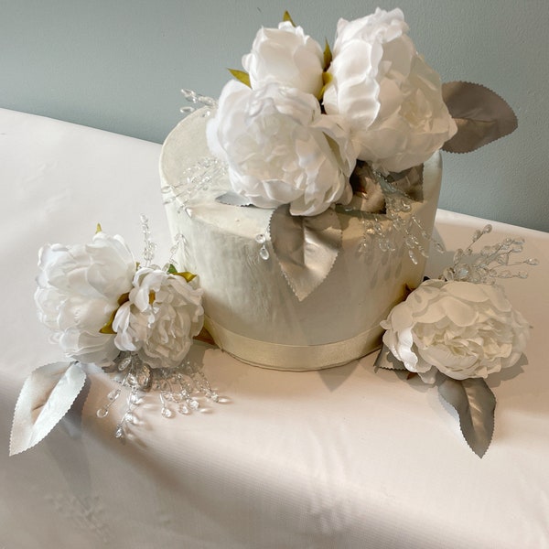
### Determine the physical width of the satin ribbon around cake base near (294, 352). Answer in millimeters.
20 mm

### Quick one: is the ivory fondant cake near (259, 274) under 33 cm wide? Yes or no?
yes

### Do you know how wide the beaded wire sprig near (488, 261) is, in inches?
2 in

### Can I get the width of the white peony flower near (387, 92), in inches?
4 in

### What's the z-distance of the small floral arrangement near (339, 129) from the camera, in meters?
0.66 m

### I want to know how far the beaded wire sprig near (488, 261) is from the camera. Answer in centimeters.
81 cm

